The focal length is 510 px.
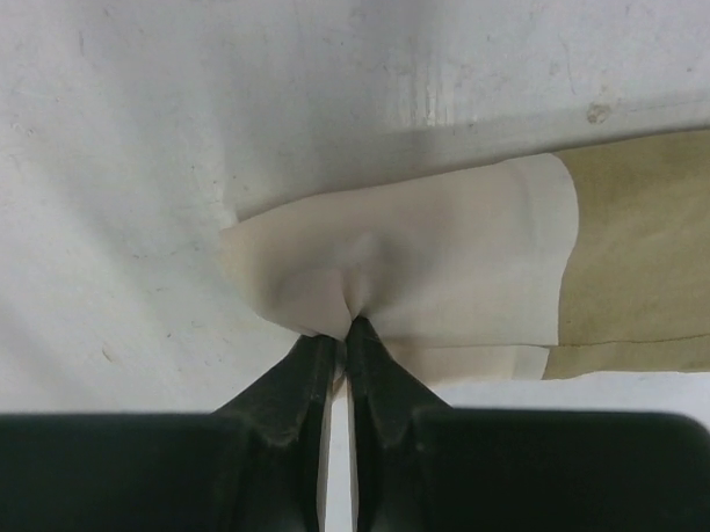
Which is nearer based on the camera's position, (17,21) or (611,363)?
(17,21)

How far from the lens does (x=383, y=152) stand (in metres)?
0.11

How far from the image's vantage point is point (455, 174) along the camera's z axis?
0.11 metres

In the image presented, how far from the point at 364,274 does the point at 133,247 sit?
2.28 inches

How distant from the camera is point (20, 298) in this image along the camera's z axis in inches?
5.28

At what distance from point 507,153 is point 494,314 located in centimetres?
4.7

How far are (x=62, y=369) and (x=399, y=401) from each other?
126 mm

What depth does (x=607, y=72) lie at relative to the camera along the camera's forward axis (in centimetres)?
10.0

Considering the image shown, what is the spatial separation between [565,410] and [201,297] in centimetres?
11.9

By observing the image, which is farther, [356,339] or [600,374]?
[600,374]

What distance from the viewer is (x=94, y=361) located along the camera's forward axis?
15.7 cm

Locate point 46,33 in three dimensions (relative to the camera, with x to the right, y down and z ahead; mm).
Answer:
(-54, -41, 87)

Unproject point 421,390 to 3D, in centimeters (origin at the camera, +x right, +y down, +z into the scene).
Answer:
(1.2, 2.2, 9.0)

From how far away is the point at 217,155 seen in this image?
10.7 centimetres

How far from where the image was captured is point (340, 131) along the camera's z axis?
10.5 cm

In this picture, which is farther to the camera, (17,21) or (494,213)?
(494,213)

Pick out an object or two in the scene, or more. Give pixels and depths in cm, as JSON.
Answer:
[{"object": "olive cloth", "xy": [697, 254], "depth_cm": 12.5}]

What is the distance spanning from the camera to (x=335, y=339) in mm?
135
